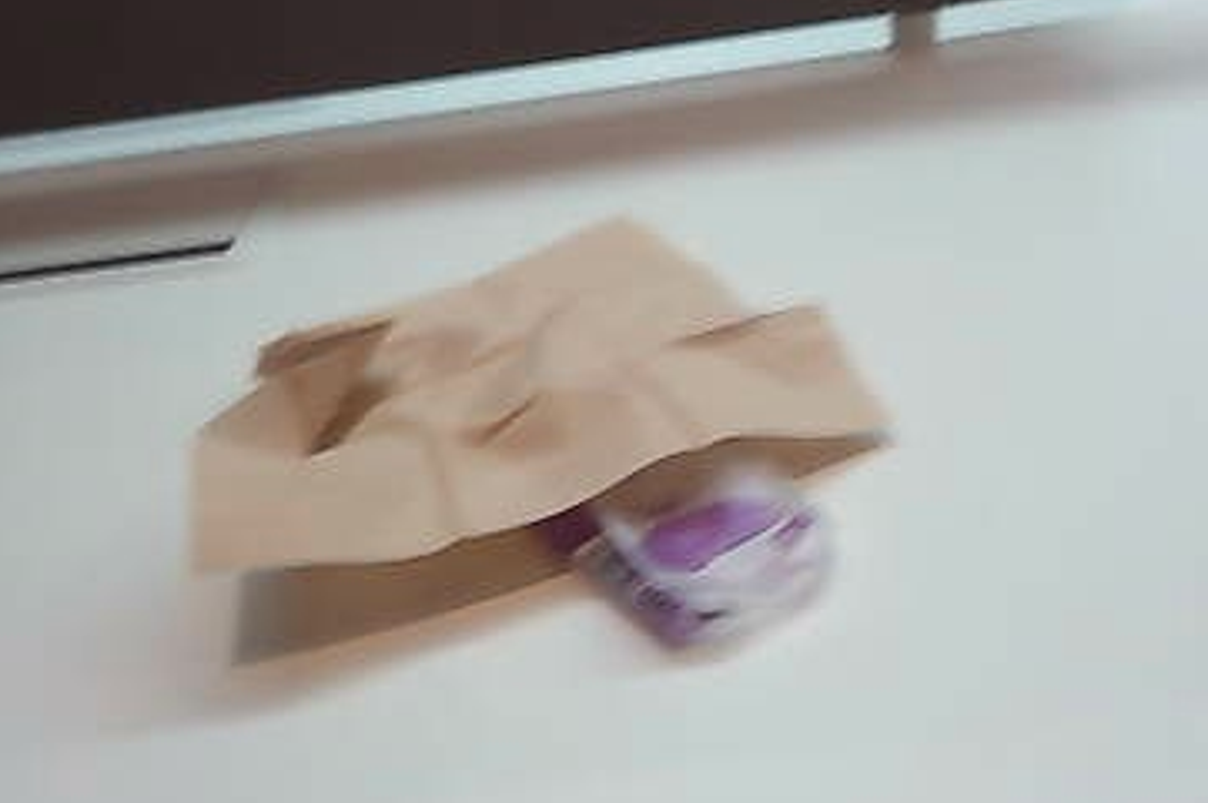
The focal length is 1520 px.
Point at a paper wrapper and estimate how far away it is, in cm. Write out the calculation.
Position in the image: (443, 419)
Edge pixels: (195, 463), (824, 320)
Span in the image = √((824 - 195)² + (463 - 320)²) = 645 px
Physical span ≈ 19.1 cm
Distance = focal length × physical span / span in the image = 1520 × 19.1 / 645 = 45.0 cm
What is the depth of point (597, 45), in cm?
73.4
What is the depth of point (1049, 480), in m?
0.427
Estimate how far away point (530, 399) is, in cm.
44.7
